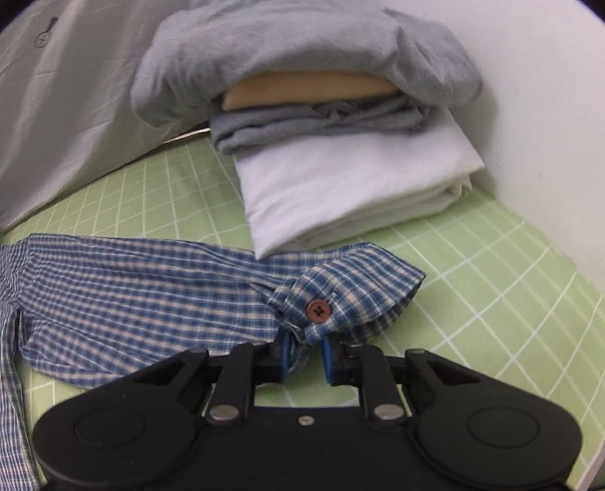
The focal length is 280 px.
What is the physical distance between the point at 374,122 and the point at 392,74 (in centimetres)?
5.5

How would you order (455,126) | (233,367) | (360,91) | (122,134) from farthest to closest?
(122,134) > (455,126) > (360,91) > (233,367)

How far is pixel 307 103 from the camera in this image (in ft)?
0.74

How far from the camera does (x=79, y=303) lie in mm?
196

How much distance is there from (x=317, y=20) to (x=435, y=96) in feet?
0.42

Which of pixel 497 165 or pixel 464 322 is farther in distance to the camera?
pixel 497 165

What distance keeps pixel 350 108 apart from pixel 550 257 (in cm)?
27.1

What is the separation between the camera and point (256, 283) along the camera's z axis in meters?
0.20

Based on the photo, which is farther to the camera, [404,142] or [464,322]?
[404,142]

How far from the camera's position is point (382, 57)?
7.00 inches

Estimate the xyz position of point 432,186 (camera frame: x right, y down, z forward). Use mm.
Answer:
(115, -69, 237)

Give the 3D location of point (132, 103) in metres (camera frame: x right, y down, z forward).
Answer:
(-0.157, -0.140, 0.185)

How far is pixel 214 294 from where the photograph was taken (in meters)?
0.20

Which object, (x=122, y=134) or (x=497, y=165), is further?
(x=122, y=134)

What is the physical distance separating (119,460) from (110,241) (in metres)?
0.27

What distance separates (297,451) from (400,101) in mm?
285

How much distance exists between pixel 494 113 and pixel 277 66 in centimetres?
24.9

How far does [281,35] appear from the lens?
16.8 centimetres

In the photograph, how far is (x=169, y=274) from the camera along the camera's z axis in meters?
0.21

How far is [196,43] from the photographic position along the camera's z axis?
0.542 feet

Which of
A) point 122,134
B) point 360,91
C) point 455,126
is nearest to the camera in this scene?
point 360,91

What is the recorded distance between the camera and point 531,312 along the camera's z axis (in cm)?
18.6

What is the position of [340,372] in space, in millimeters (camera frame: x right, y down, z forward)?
(11, 38, 89)
